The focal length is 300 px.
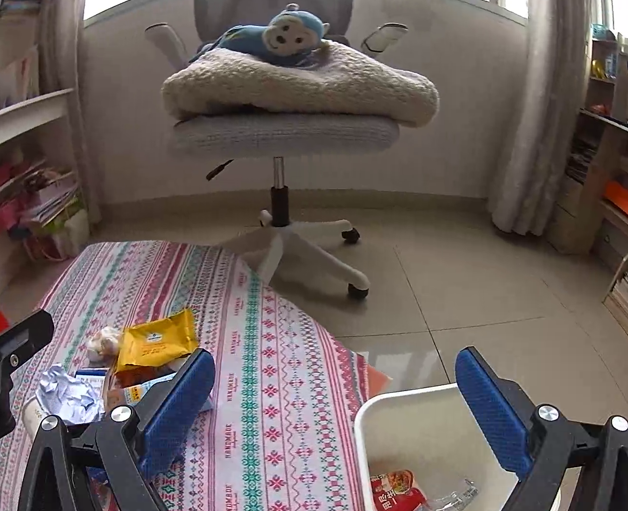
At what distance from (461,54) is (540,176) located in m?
0.636

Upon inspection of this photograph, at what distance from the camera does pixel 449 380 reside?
605mm

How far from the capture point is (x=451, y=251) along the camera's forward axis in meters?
1.070

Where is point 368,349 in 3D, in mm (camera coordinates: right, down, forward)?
(132, 230, 695)

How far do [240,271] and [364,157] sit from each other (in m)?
0.928

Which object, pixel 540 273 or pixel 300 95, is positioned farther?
pixel 540 273

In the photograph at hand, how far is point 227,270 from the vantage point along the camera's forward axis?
1.715 ft

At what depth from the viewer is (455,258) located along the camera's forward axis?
103.0 centimetres

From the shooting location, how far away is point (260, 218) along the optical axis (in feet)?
3.707

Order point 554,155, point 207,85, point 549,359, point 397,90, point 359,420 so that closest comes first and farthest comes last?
point 359,420 → point 207,85 → point 397,90 → point 549,359 → point 554,155

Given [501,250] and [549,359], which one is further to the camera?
[501,250]

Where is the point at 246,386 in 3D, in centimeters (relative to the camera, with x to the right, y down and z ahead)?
(-8.3, 15.5, 32.4)

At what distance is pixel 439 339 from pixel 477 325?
0.150 meters

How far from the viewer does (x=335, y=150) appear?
0.527m

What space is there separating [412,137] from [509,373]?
3.357 ft

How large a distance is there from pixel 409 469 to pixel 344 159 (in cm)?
116.9

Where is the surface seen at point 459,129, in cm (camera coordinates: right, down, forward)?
(65.4, -58.7, 115.6)

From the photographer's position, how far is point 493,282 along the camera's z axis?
0.913 metres

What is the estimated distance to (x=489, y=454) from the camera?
29.9cm

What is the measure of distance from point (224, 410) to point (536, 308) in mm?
993

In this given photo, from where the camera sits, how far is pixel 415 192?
4.351ft

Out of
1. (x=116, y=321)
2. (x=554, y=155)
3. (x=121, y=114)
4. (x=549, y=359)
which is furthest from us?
(x=121, y=114)
